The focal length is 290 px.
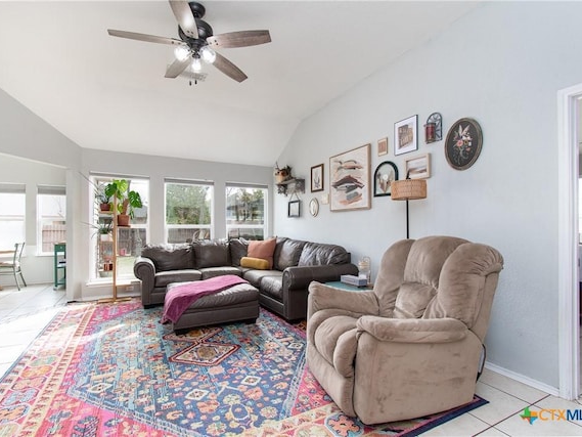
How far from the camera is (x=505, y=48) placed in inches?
91.1

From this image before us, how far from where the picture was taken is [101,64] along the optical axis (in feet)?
10.1

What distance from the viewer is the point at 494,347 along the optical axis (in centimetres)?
241

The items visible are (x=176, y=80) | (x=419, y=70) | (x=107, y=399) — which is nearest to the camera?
(x=107, y=399)

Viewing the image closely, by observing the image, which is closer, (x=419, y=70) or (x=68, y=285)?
(x=419, y=70)

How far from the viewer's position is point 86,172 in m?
4.51

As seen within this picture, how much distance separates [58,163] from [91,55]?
1923 millimetres

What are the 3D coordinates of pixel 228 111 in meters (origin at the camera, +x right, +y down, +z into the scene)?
(-0.97, -1.66, 4.47)

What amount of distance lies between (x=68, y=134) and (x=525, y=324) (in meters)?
5.73

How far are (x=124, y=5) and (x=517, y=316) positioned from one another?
3877 millimetres

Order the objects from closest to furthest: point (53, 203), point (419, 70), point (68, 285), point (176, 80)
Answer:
point (419, 70) → point (176, 80) → point (68, 285) → point (53, 203)

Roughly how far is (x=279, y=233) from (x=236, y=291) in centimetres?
258

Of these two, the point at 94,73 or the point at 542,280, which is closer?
the point at 542,280

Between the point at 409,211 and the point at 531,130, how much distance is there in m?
1.18

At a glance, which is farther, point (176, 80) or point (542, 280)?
point (176, 80)

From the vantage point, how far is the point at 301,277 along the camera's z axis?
130 inches

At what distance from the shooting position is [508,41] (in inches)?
90.4

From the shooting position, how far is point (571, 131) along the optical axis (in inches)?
78.6

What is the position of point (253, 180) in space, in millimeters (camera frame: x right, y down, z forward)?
(-765, -756, 5807)

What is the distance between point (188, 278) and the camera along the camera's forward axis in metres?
4.09

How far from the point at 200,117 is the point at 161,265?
237 centimetres

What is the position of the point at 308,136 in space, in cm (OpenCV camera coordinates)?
(28, -136, 485)

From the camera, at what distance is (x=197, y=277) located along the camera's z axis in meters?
4.19
